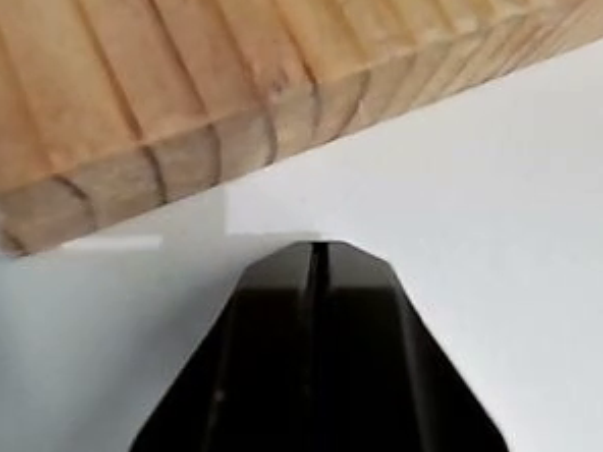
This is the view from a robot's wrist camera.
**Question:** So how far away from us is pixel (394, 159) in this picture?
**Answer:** I'd say 11.1 centimeters.

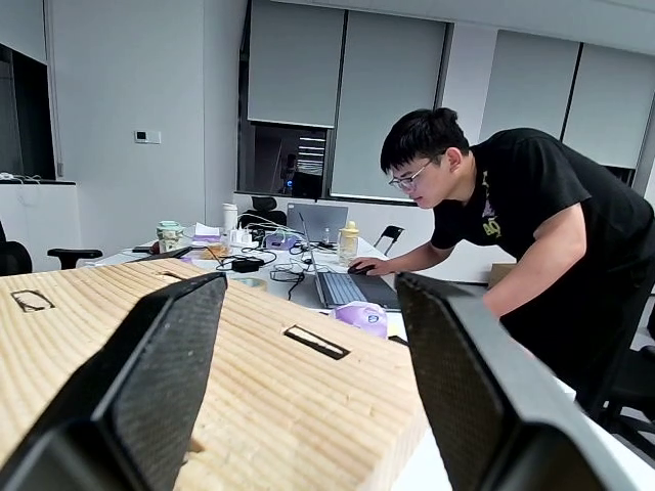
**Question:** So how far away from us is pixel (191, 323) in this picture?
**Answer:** I'd say 7.9 centimeters.

